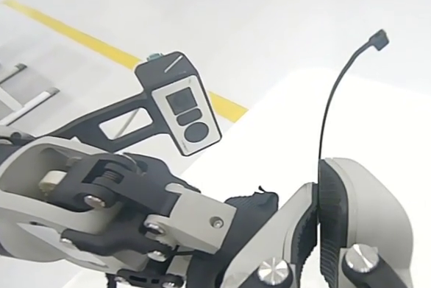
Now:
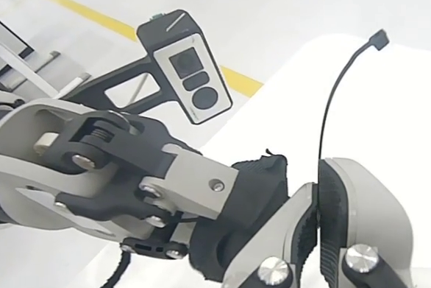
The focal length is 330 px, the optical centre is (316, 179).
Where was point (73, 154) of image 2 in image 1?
[86, 195]
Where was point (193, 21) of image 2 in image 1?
[189, 63]
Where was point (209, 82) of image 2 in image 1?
[201, 118]
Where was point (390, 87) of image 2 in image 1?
[368, 120]
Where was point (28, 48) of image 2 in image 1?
out of view
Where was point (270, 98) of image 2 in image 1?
[252, 125]
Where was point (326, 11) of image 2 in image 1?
[303, 38]
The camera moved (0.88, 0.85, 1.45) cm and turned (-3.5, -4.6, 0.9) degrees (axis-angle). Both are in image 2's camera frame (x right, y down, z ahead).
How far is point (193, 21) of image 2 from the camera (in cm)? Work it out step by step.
Same point in image 1: (189, 63)
Lens distortion: small
Corrected for the turn = (189, 63) rotated by (3.5, 4.6, -0.9) degrees = (214, 45)
Shift in y = 45 - 21 = 24 px
Pixels from centre = 45 - 179 = -134 px
Depth = (focal length · move down - pixels from centre · move ahead) / shift = (330 · 0.85 - (-134) · 1.45) / 24 = (280.5 - (-194.3)) / 24 = 474.8 / 24 = 19.8 cm
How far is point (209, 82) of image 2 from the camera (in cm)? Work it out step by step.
Same point in image 1: (201, 118)
Lens distortion: small
Corrected for the turn = (201, 118) rotated by (3.5, 4.6, -0.9) degrees = (228, 100)
Shift in x = 228 - 209 = 19 px
Pixels from centre = 228 - 316 = -88 px
Depth = (focal length · move right - pixels from centre · move ahead) / shift = (330 · 0.88 - (-88) · 1.45) / 19 = (290.4 - (-127.6)) / 19 = 418 / 19 = 22.0 cm
